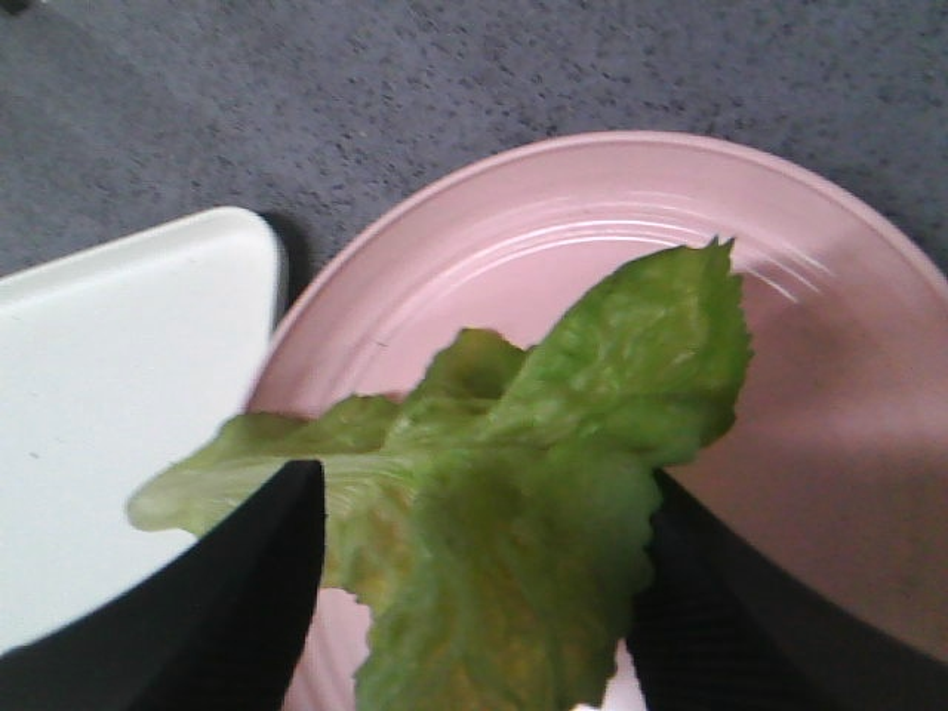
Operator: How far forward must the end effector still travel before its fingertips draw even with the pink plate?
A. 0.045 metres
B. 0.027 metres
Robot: A.
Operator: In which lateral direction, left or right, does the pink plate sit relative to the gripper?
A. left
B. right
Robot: B.
